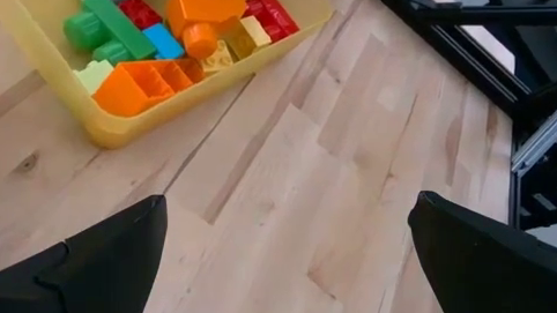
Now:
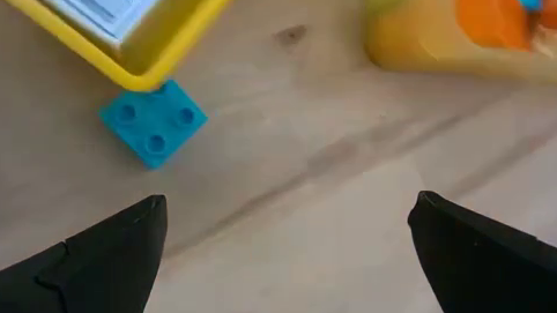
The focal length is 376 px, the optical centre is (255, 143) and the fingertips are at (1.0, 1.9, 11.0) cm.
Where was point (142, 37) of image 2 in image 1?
out of view
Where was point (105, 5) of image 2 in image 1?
out of view
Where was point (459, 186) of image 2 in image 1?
[218, 200]
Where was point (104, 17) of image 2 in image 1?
out of view
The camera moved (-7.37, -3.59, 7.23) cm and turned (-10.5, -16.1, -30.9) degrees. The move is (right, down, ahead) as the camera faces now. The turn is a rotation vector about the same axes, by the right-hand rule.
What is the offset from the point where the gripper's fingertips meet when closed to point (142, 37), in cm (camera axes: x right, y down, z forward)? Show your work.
In image 1: out of view, so can't triangulate
Depth ≈ 13.4 cm
Right of the camera = (x - centre x) · depth / focal length = (142 - 255) · 13.4 / 376 = -4.0 cm
Down from the camera = (y - centre y) · depth / focal length = (37 - 143) · 13.4 / 376 = -3.8 cm
Offset = (right, down, depth) - fingertips = (-4.0, -3.8, 13.4) - (1.0, 1.9, 11.0) = (-5.0, -5.7, 2.4) cm
Between the fingers? no
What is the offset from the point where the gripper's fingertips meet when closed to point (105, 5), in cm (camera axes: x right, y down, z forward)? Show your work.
In image 1: out of view, so can't triangulate
Depth ≈ 12.8 cm
Right of the camera = (x - centre x) · depth / focal length = (105 - 255) · 12.8 / 376 = -5.1 cm
Down from the camera = (y - centre y) · depth / focal length = (5 - 143) · 12.8 / 376 = -4.7 cm
Offset = (right, down, depth) - fingertips = (-5.1, -4.7, 12.8) - (1.0, 1.9, 11.0) = (-6.1, -6.6, 1.8) cm
Between the fingers? no
